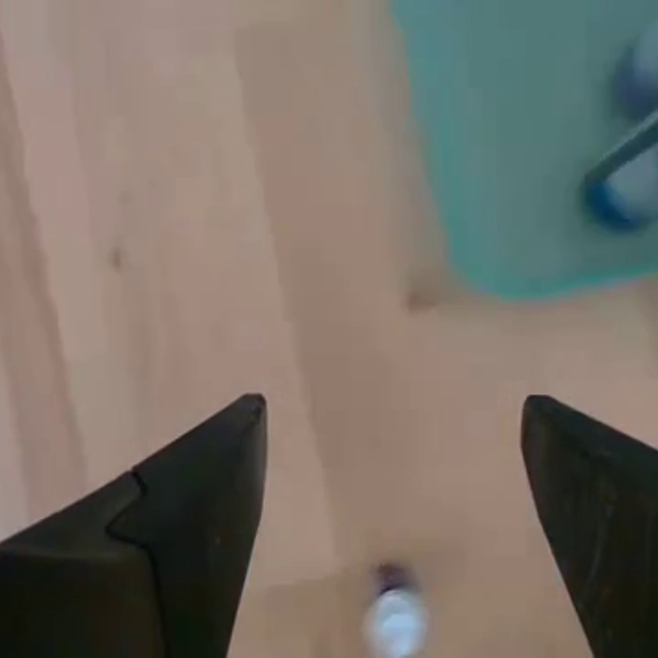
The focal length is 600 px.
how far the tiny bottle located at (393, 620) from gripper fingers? 12.7 cm
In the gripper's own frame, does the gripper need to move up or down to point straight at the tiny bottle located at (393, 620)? down
